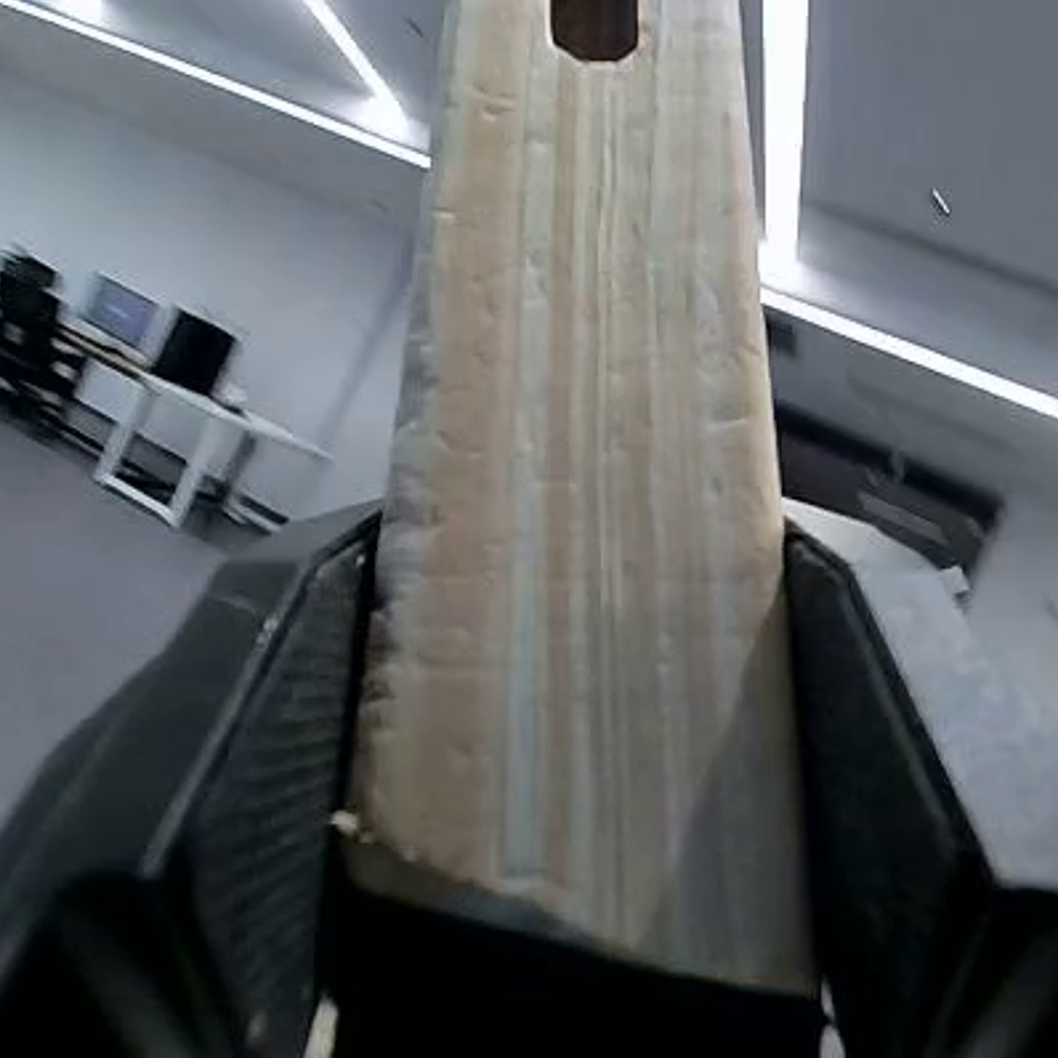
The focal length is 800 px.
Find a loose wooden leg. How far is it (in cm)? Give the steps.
Pixel: (591, 317)
Endpoints: (400, 405), (769, 381)
Span in the image = √((769 - 400)² + (405 - 381)²) = 370 px
True span ≈ 3.9 cm
Depth = focal length · true span / span in the image = 800 · 3.9 / 370 = 8.4 cm
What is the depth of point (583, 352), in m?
0.088
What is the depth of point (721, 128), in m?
0.098
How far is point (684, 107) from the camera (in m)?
0.099
